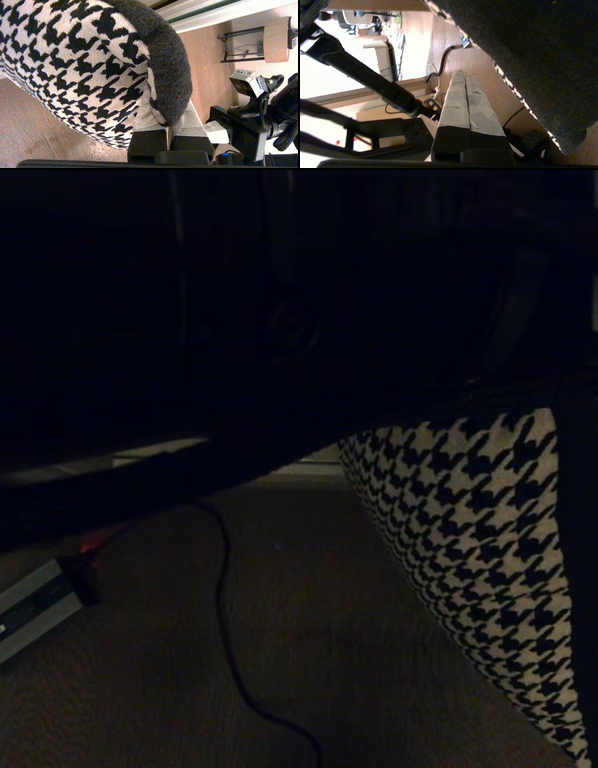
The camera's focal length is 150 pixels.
By my estimate, the spot at pixel <117, 158> is 78.1 centimeters from the camera.
